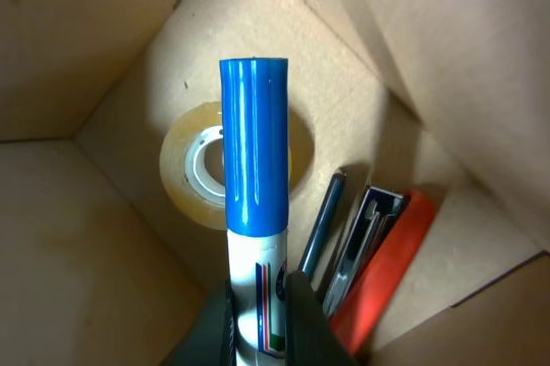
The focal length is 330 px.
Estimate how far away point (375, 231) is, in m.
0.134
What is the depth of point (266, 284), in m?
0.076
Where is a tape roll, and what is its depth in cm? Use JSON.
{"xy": [195, 191], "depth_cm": 14.8}
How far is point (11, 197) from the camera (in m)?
0.130
